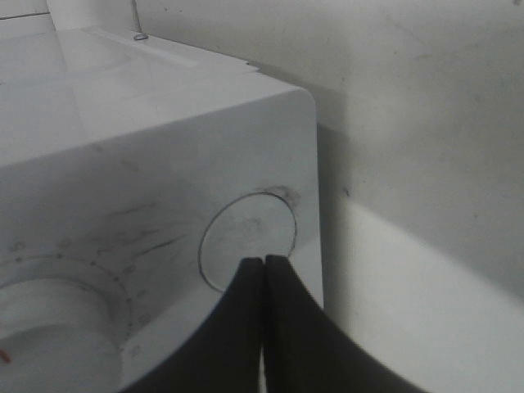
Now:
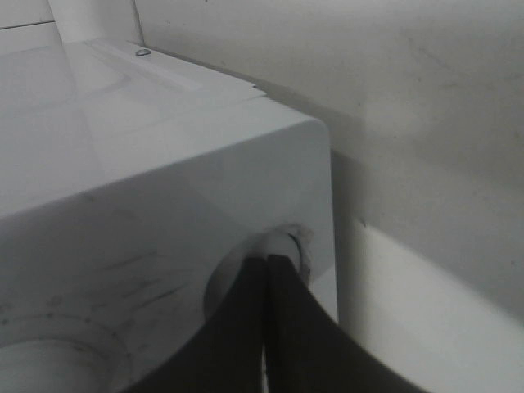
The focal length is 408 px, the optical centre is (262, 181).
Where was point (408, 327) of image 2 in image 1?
[387, 288]
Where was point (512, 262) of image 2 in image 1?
[476, 215]
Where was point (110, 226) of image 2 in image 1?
[115, 177]
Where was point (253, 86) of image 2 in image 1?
[246, 63]
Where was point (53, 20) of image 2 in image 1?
[48, 12]
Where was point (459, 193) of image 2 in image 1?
[430, 156]
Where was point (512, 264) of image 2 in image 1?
[475, 217]
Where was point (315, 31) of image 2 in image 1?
[304, 12]
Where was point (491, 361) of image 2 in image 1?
[459, 311]
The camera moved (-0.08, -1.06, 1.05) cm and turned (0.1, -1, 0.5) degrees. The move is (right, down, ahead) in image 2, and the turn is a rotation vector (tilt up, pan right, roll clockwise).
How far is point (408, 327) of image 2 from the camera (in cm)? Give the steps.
In image 1: (387, 288)
Lens distortion: small
With the camera's turn undone = (387, 288) rotated by (-0.1, 1, -0.5) degrees = (396, 288)
Disparity in y = 288 - 327 = -39 px
Pixels from centre = 288 - 181 = 107 px
Depth = (focal length * move down - pixels from centre * move ahead) / disparity = (408 * (-1.06) - 107 * 1.05) / (-39) = (-432.48 - 112.35) / (-39) = -544.83 / (-39) = 14.0 cm
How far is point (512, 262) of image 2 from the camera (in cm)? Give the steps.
In image 1: (476, 215)
Lens distortion: small
With the camera's turn undone = (476, 215) rotated by (-0.1, 1, -0.5) degrees = (485, 214)
Disparity in y = 214 - 262 = -48 px
Pixels from centre = 214 - 181 = 33 px
Depth = (focal length * move down - pixels from centre * move ahead) / disparity = (408 * (-1.06) - 33 * 1.05) / (-48) = (-432.48 - 34.65) / (-48) = -467.13 / (-48) = 9.7 cm
